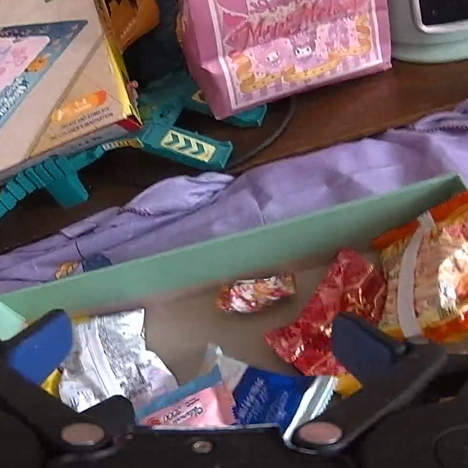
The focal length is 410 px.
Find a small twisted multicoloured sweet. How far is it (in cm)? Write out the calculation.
Location: (255, 291)
Endpoints: (216, 300), (296, 289)
Apparent size = sqrt((296 - 216)^2 + (300 - 289)^2) = 81 px
Real size ≈ 5.9 cm
Distance = focal length * real size / apparent size = 410 * 5.9 / 81 = 29.9 cm
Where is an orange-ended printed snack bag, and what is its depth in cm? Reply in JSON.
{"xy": [429, 272], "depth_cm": 18.9}
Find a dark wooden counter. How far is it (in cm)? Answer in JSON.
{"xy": [348, 103], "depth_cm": 39.4}
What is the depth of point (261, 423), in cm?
20.5
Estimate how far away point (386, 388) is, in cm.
6.6
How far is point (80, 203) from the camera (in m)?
0.447
